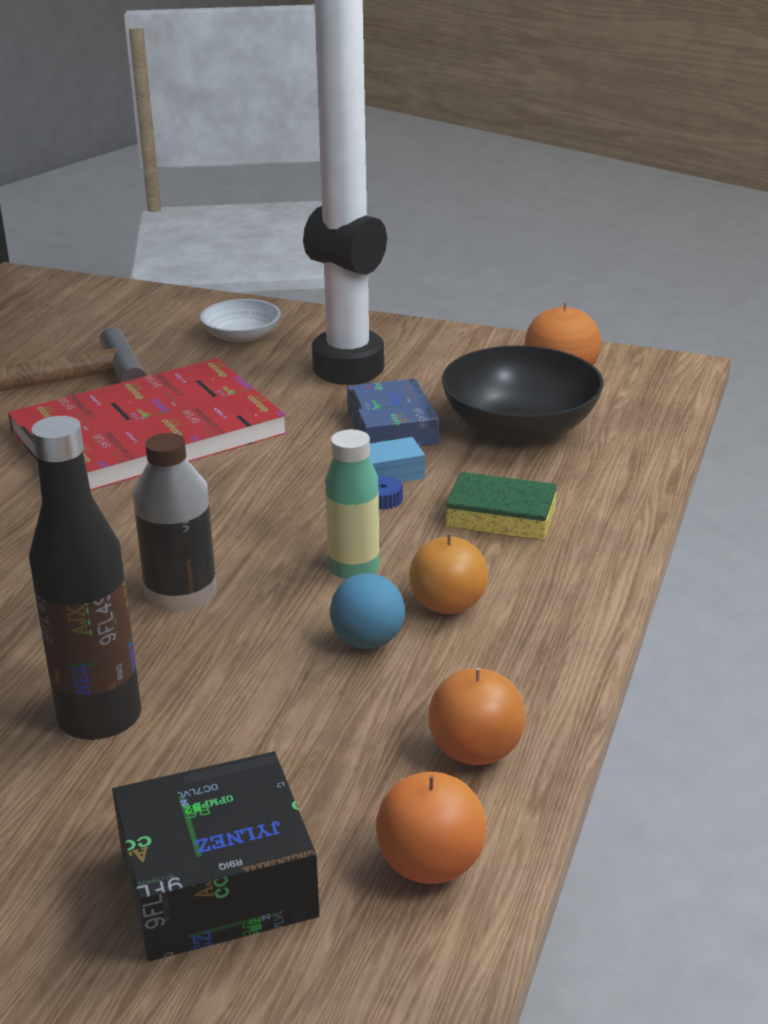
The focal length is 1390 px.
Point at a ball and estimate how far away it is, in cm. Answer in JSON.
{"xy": [367, 611], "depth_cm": 102.0}
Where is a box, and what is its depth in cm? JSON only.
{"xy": [393, 411], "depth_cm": 132.8}
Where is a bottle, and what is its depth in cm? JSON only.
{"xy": [173, 528], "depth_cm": 106.0}
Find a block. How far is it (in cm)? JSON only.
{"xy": [398, 459], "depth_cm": 125.6}
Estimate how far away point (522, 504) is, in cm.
118.4
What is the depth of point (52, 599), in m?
0.910
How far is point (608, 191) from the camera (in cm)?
432.5
